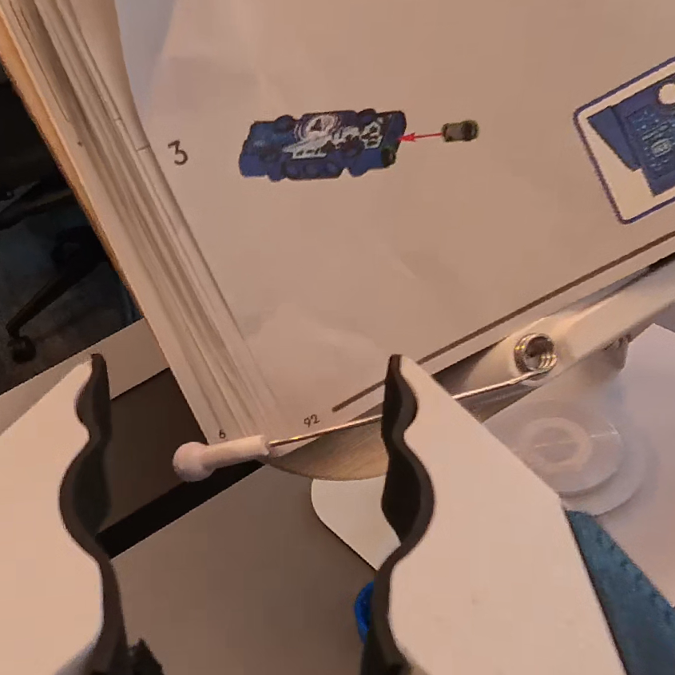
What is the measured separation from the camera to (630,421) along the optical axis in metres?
0.362

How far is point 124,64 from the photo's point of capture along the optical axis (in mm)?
151

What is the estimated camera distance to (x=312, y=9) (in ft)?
0.535

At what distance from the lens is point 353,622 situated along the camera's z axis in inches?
11.63

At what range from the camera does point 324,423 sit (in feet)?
0.521

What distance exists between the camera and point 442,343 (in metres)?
0.167

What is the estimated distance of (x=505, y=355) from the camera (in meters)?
0.168

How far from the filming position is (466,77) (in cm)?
17.0
